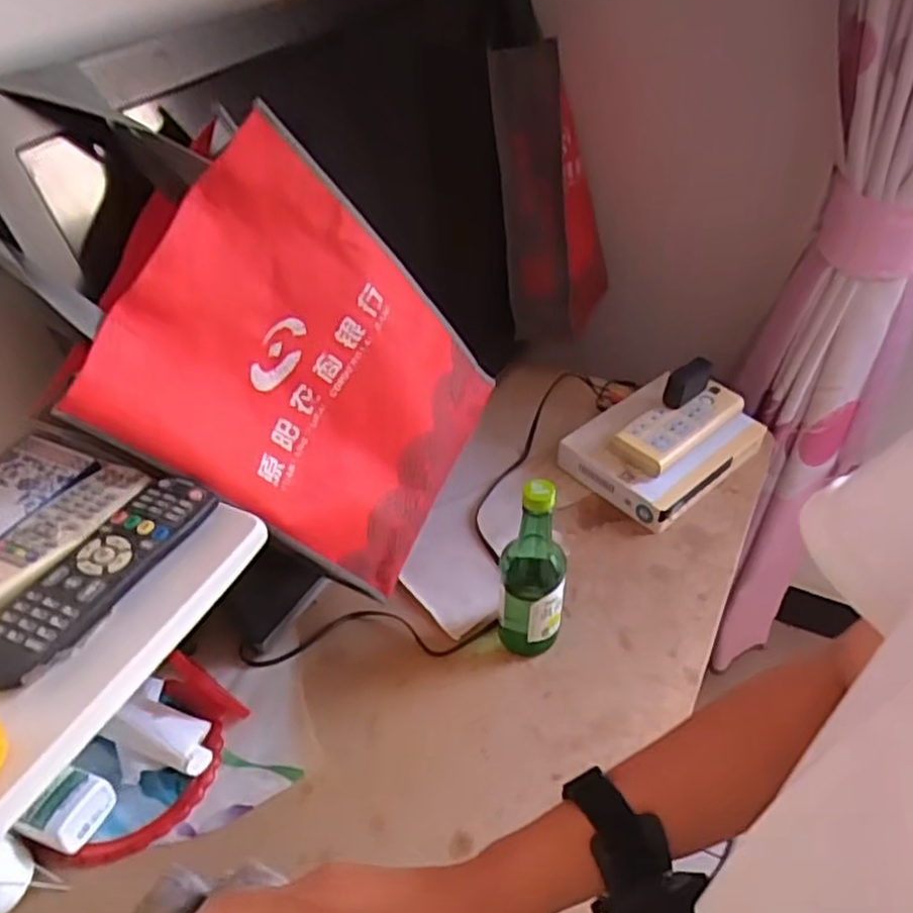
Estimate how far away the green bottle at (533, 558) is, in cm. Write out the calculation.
Opposite edges: (533, 479), (533, 657)
Physical size ≈ 16.9 cm
Size in the image = 657 - 479 = 178 px
Focal length ≈ 730 px
Depth = focal length × physical size / size in the image = 730 × 16.9 / 178 = 69.3 cm
